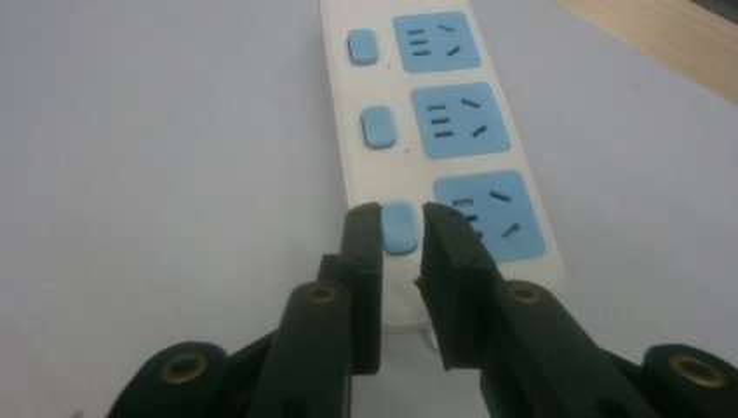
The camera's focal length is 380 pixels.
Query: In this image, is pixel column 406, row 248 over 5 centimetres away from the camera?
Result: Yes.
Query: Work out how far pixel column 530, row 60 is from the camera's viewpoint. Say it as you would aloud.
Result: Twenty-one centimetres.
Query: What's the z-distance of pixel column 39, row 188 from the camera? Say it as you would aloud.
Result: Seventeen centimetres.
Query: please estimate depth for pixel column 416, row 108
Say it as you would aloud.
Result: Fifteen centimetres.
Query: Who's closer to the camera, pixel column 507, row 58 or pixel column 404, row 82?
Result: Pixel column 404, row 82.
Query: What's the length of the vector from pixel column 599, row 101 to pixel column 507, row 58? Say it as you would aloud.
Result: Five centimetres.
